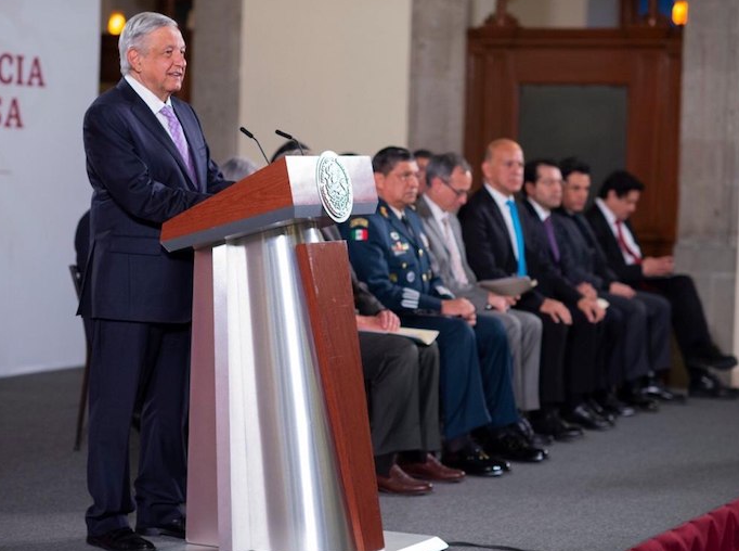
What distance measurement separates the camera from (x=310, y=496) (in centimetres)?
554

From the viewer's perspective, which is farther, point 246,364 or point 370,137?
point 370,137

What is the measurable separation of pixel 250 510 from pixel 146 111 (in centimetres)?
132

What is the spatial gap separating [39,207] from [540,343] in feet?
12.9

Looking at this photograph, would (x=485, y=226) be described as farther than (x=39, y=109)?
No

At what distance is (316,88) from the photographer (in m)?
15.6

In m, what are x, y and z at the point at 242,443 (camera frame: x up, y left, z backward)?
(-0.43, 0.32, -5.69)

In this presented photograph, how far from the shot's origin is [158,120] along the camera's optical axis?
6427mm

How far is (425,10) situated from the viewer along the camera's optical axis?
612 inches

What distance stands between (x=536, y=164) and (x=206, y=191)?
5.43m

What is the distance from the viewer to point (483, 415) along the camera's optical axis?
29.5 feet

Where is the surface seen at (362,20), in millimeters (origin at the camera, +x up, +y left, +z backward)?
(1763, 49, -15488)

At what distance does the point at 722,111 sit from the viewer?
1462 centimetres

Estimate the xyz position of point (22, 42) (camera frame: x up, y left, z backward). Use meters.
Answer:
(1.34, 2.01, -12.96)

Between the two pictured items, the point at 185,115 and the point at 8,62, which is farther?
the point at 8,62

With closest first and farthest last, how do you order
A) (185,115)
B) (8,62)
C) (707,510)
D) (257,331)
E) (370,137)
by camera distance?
1. (257,331)
2. (185,115)
3. (707,510)
4. (8,62)
5. (370,137)

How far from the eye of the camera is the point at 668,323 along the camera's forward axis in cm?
1348

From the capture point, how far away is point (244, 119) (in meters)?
15.8

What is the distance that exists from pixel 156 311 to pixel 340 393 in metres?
0.99

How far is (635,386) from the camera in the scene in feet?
42.3

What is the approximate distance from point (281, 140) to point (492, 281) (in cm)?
547

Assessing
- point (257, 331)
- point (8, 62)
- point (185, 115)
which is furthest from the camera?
point (8, 62)

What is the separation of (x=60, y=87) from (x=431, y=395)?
17.7 ft
